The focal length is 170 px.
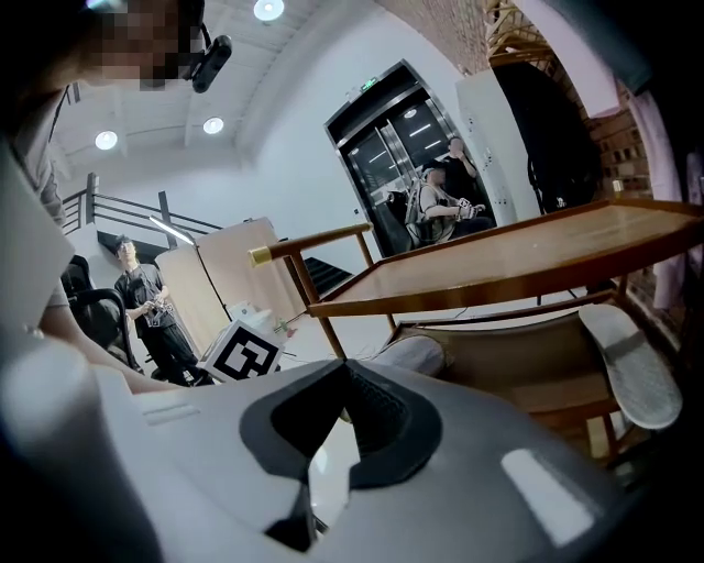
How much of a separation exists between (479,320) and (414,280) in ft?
0.994

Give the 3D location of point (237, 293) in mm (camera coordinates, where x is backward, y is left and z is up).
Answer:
(-2138, 1617, -193)

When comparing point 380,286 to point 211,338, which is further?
point 211,338

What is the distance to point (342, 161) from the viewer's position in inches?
106.13

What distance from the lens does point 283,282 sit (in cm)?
265.7

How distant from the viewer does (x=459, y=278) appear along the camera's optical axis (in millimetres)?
176

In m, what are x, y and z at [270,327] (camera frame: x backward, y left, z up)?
(-1.833, 0.939, -0.566)

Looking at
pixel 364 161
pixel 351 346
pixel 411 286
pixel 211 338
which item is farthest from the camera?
pixel 364 161

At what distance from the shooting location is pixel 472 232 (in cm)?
122.0

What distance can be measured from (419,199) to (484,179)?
1285 mm

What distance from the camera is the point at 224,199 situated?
3.587 meters

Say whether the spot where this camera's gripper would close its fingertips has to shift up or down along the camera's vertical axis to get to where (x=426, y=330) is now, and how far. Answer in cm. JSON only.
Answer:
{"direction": "down", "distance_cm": 9.8}

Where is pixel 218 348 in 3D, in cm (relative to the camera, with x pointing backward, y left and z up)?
(-12.9, 12.6, -6.6)

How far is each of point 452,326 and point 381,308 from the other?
37.4cm

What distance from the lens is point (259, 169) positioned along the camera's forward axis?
3.982 metres

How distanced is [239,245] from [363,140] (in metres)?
2.821

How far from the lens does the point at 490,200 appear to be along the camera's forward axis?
171.1 cm

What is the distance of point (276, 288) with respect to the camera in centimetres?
255.8

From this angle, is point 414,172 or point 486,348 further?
point 414,172

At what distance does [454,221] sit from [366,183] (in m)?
2.117

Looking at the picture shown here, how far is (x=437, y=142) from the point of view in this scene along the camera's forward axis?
1.913 metres

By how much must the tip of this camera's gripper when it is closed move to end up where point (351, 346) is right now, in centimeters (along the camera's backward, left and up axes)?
(-121.0, -2.7, -50.3)

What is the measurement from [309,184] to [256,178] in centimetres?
228.2

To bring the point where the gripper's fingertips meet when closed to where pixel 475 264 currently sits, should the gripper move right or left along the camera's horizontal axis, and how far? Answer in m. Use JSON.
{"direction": "right", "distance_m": 0.182}

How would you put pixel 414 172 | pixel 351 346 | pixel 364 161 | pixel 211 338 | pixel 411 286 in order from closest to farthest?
pixel 411 286 < pixel 351 346 < pixel 211 338 < pixel 414 172 < pixel 364 161

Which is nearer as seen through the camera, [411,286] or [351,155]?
[411,286]

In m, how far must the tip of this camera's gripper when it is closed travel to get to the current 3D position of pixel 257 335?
0.109
